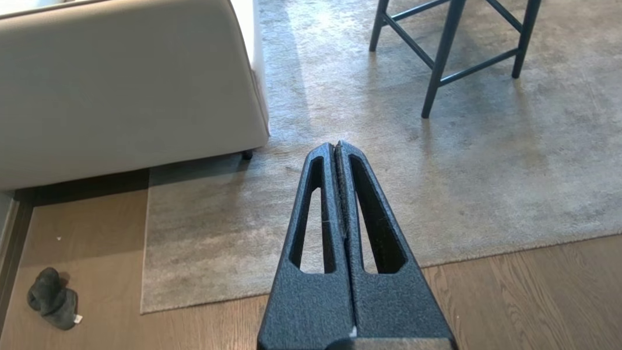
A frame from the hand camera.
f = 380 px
Q1. What's the spatial distance between point (x=61, y=312) and point (x=42, y=182), in cm? A rough figure will do. Reply in plain English.
A1. It's about 38 centimetres.

Q2. Depth estimate for point (x=42, y=182), please. Answer in cm. A rough figure will do. Reply in plain English.
A2. 109 centimetres, roughly.

Q3. What's the depth to point (x=145, y=207), in cm? A rough figure will do. Reply in plain English.
A3. It's roughly 121 centimetres from the lens.

Q4. How far is point (x=575, y=248) from point (x=34, y=181), in cm? A rough figure will do. Reply in plain English.
A4. Close to 155 centimetres.

Q5. how far away is point (x=264, y=231) from the camera in this shot
Answer in cm. A rough figure will do. Reply in plain English.
A5. It's about 113 centimetres away.

